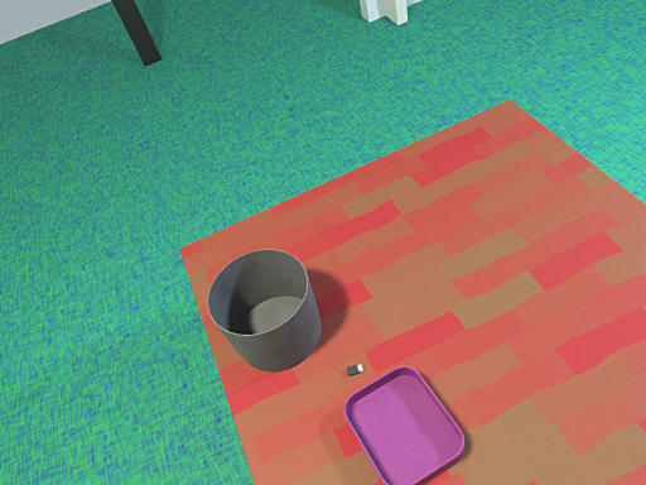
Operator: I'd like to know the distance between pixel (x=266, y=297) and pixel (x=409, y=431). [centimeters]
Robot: 44.0 centimetres.
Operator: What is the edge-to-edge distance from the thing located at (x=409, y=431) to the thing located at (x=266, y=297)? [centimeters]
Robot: 13.9 centimetres.
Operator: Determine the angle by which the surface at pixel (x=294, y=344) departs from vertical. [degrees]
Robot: 3 deg.
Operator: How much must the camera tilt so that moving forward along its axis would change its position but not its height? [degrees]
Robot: 48 deg.
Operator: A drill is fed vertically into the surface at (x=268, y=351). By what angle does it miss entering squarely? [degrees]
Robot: 87 deg.
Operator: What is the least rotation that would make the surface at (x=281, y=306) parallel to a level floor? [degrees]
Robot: 0 deg.
